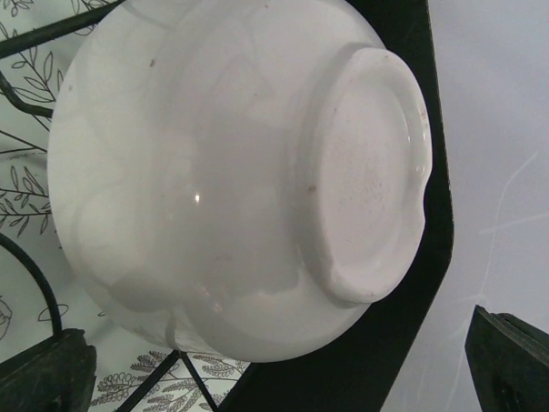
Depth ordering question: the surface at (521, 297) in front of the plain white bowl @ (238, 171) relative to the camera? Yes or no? No
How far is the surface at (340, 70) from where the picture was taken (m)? Its depth is about 0.078 m.
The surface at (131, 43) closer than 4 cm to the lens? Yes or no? No
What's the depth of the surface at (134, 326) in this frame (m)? It's roughly 0.091 m from the lens.
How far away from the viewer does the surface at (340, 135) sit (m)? That's 0.079 m.
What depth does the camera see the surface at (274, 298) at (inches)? It's about 3.1 in away.
